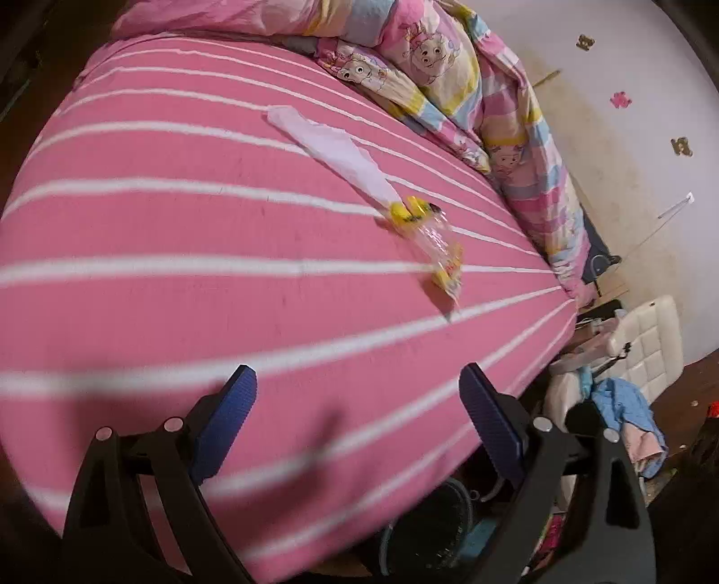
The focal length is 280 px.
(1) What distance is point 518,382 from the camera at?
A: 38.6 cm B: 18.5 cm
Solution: A
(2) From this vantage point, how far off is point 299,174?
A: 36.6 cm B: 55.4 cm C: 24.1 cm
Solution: C
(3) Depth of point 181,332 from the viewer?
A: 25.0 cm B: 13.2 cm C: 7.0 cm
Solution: B
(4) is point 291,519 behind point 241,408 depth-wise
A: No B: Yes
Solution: B
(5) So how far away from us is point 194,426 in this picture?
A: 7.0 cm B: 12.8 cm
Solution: A
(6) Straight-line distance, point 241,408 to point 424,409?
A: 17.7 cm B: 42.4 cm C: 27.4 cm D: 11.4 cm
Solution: A
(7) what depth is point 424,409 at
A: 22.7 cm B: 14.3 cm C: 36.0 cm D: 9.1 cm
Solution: A
